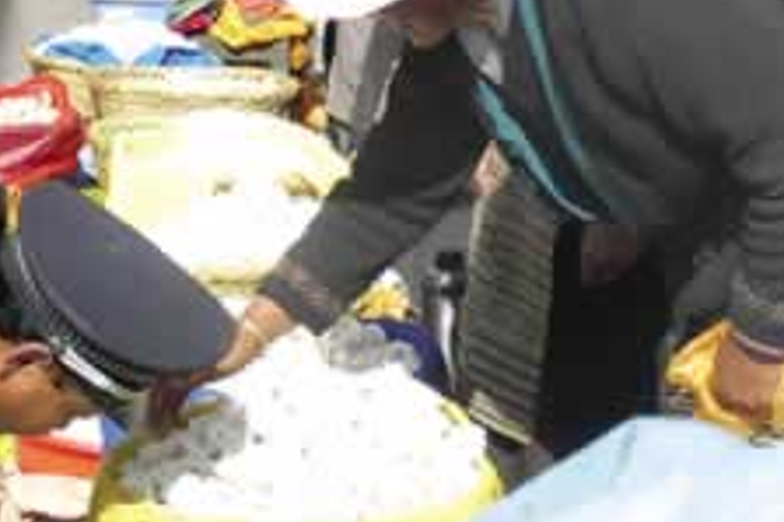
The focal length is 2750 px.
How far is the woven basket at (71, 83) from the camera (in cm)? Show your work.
Opposite edges: (31, 55), (99, 114)
Actual span ≈ 21.1 cm
Apparent span = √((99 - 31)² + (114 - 55)²) = 90 px
Depth = focal length × actual span / apparent span = 2750 × 21.1 / 90 = 644.7 cm
